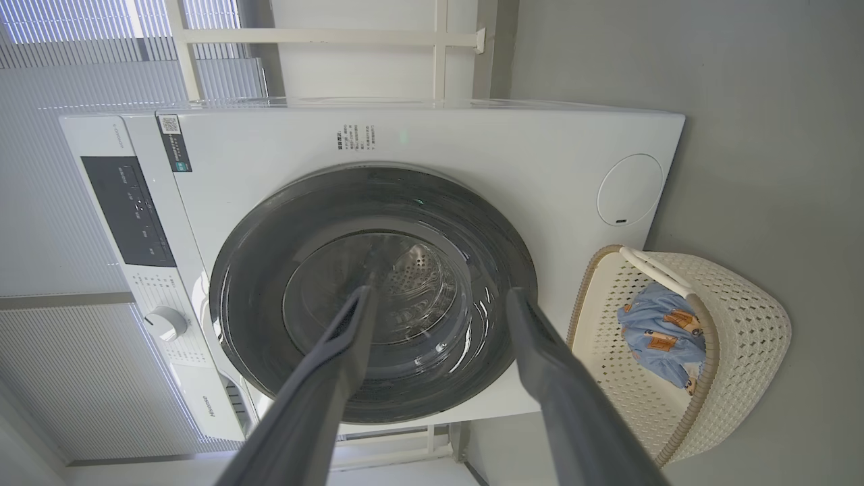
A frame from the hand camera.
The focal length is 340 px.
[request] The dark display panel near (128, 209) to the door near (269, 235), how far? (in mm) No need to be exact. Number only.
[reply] 183
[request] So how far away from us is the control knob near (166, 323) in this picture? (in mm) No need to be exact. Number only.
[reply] 469
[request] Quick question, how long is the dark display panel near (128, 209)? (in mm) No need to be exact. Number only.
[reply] 145
